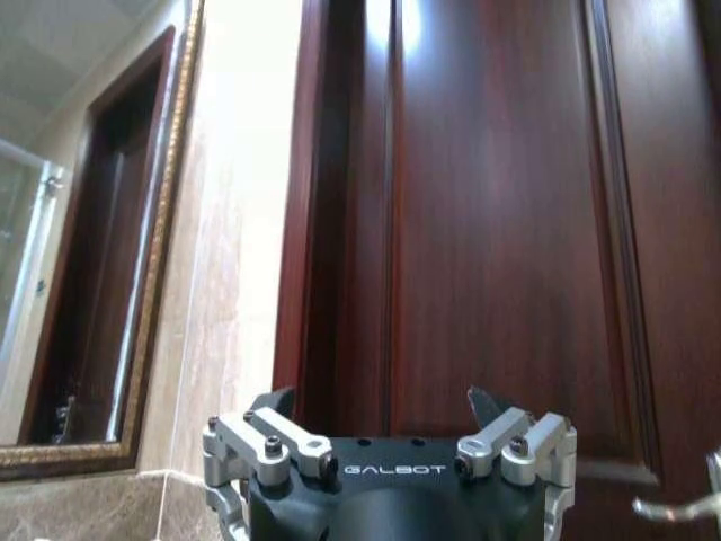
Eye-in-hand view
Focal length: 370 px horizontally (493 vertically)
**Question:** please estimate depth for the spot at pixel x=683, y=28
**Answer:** 0.556 meters

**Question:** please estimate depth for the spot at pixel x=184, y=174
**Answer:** 1.016 meters

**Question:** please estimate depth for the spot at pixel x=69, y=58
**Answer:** 1.823 meters

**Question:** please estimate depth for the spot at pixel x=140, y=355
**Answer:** 0.853 meters

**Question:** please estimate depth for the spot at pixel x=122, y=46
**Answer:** 1.737 meters

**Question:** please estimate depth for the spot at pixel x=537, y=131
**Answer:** 0.653 meters

